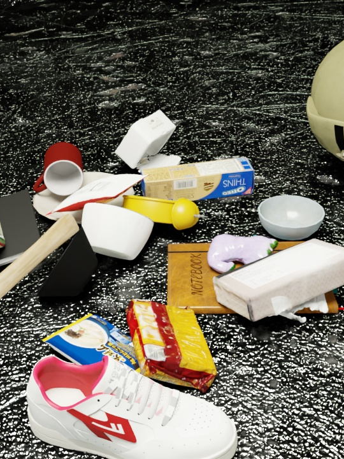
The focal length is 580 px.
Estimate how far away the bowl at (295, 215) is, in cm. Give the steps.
Edges: (258, 214), (325, 214)
Physical span ≈ 11.2 cm
Apparent span = 325 − 258 = 67 px
Distance = focal length × physical span / apparent span = 580 × 11.2 / 67 = 97.0 cm
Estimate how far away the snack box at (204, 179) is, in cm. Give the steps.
Edges: (140, 186), (254, 174)
Physical span ≈ 21.5 cm
Apparent span = √((254 − 140)² + (186 − 174)²) = 115 px
Distance = focal length × physical span / apparent span = 580 × 21.5 / 115 = 108.4 cm
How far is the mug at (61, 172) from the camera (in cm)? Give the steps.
Edges: (59, 142), (58, 195)
Physical span ≈ 10.2 cm
Apparent span = √((59 − 58)² + (195 − 142)²) = 53 px
Distance = focal length × physical span / apparent span = 580 × 10.2 / 53 = 111.6 cm
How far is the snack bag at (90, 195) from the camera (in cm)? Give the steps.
Edges: (47, 214), (139, 174)
Physical span ≈ 17.1 cm
Apparent span = √((139 − 47)² + (214 − 174)²) = 100 px
Distance = focal length × physical span / apparent span = 580 × 17.1 / 100 = 99.2 cm
